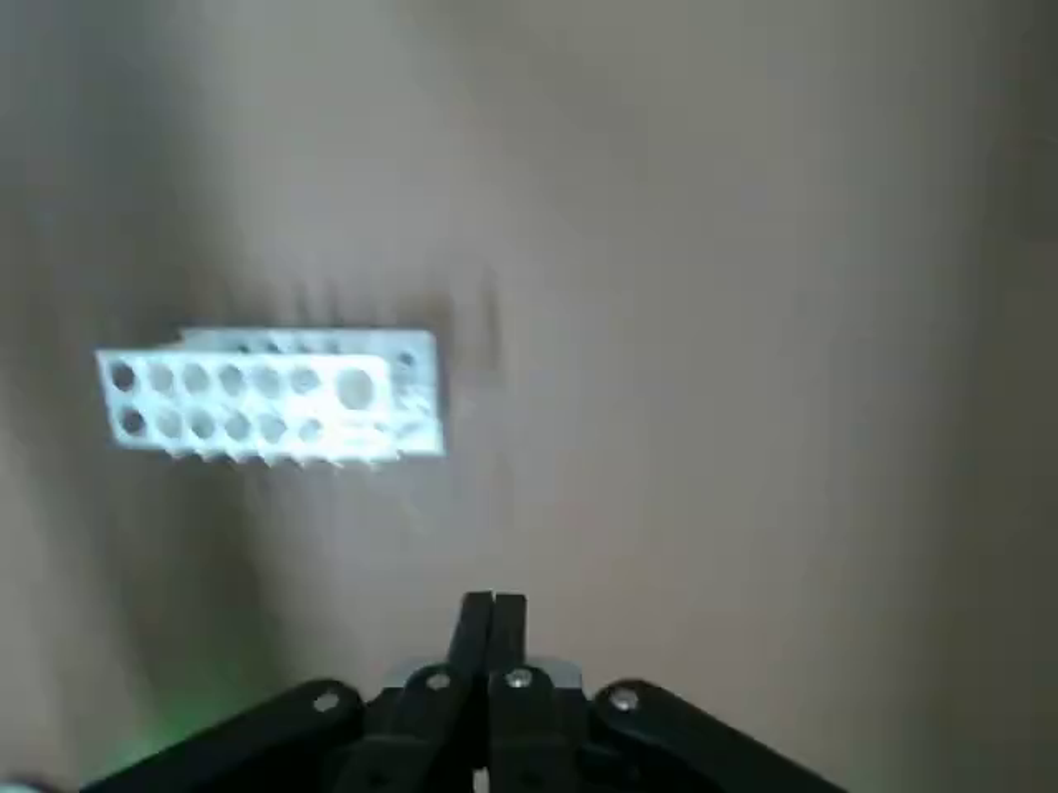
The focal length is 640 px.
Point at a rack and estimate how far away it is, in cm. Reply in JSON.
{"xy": [275, 403], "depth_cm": 43.3}
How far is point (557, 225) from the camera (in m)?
0.456
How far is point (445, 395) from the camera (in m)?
0.509
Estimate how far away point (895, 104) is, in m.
0.394
